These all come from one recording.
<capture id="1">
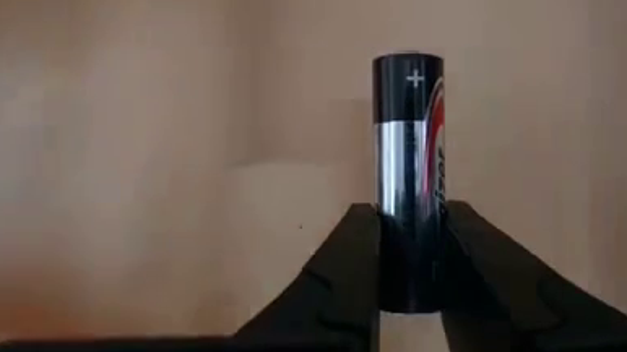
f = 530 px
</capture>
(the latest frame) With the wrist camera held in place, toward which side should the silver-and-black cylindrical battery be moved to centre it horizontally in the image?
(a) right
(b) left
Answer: (b)
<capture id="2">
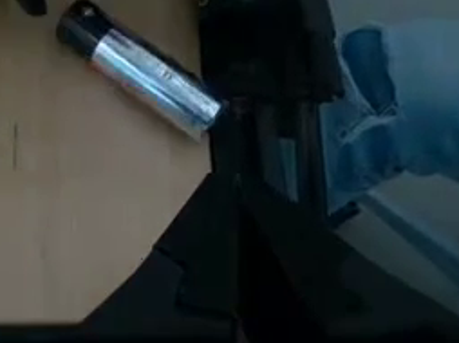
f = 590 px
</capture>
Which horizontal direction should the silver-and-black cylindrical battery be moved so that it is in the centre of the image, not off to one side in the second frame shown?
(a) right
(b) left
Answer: (a)
